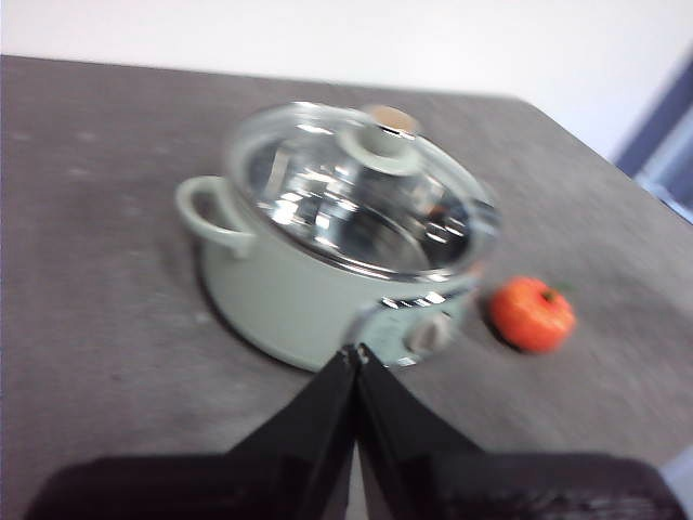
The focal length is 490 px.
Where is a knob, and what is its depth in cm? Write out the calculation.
Pixel: (429, 336)
Opposite edges: (406, 346), (452, 323)
Size in pixels = sqrt((452 - 406)**2 + (346 - 323)**2) = 51 px
True size ~ 4.0 cm
Depth = focal length * true size / size in pixels = 490 * 4.0 / 51 = 38.4 cm
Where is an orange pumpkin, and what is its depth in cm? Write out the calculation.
Pixel: (533, 314)
Opposite edges: (506, 340), (556, 290)
Size in pixels = sqrt((556 - 506)**2 + (340 - 290)**2) = 71 px
True size ~ 7.5 cm
Depth = focal length * true size / size in pixels = 490 * 7.5 / 71 = 51.8 cm
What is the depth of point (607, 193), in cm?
90.5
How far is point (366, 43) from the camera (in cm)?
90.5
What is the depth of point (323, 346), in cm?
37.0
